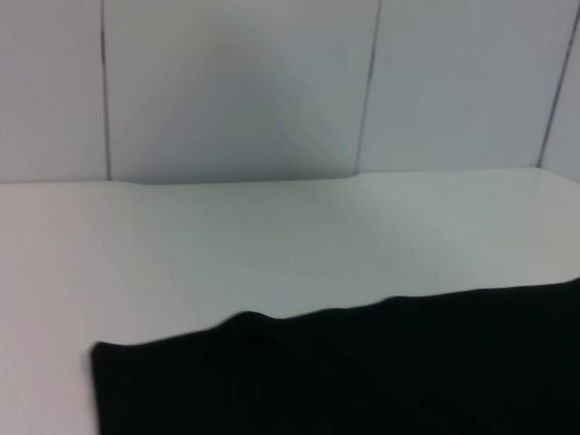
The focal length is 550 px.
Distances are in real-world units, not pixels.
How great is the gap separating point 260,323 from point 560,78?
0.791 meters

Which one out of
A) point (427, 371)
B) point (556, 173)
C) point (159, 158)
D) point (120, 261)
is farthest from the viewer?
point (556, 173)

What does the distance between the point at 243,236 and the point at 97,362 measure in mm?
264

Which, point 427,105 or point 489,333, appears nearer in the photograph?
point 489,333

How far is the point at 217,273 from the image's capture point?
1.802 feet

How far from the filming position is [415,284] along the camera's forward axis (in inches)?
22.30

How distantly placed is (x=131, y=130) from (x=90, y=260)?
273mm

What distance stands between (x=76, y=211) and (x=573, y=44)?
846 millimetres

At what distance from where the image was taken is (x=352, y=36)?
0.819m

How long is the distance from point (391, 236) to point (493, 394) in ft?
0.942

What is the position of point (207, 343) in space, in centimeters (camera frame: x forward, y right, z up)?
(43.4, -6.0, -9.7)

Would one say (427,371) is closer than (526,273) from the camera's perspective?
Yes

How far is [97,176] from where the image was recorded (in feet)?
2.544

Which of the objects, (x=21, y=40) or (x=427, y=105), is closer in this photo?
(x=21, y=40)

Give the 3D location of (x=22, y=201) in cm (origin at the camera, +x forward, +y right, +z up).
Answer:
(68.2, -32.0, 2.3)

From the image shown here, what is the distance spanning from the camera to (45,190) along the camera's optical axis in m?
0.723

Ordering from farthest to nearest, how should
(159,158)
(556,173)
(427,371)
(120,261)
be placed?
(556,173), (159,158), (120,261), (427,371)

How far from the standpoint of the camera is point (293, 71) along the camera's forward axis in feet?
2.654

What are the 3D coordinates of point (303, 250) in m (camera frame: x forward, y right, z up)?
(0.616, 0.022, -0.034)

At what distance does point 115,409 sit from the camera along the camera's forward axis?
1.197 feet

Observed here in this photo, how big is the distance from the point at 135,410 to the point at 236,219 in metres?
0.341

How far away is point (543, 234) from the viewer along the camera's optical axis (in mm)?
727

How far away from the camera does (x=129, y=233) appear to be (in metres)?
0.617
